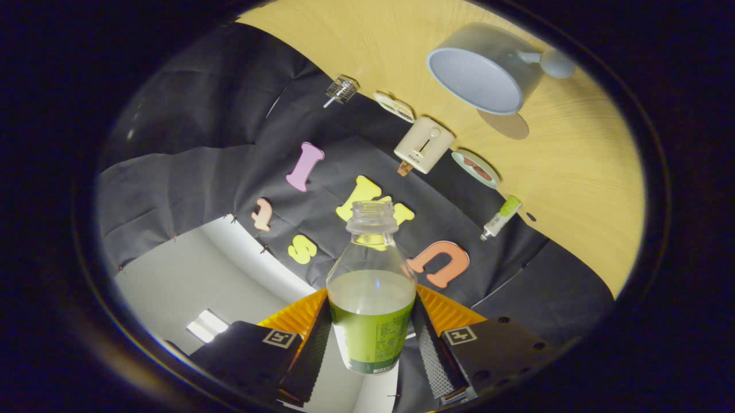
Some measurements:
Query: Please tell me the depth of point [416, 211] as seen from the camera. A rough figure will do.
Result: 85 cm
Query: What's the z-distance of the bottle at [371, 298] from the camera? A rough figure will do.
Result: 9 cm
